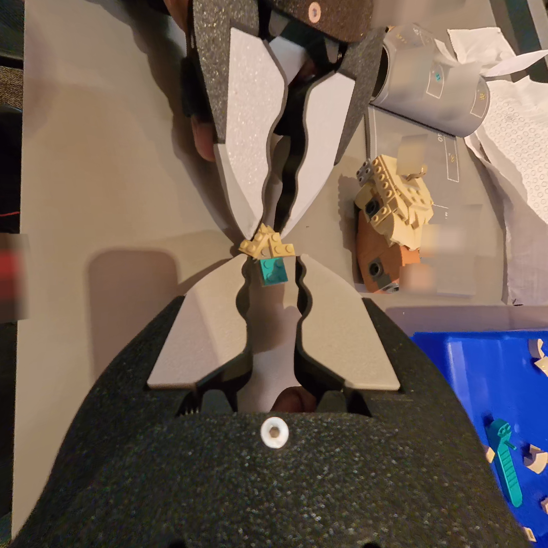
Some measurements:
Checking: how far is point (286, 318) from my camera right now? about 0.171 meters
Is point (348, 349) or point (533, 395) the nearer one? point (348, 349)
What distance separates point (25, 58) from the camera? about 0.142 meters
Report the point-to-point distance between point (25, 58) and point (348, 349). about 0.247 meters
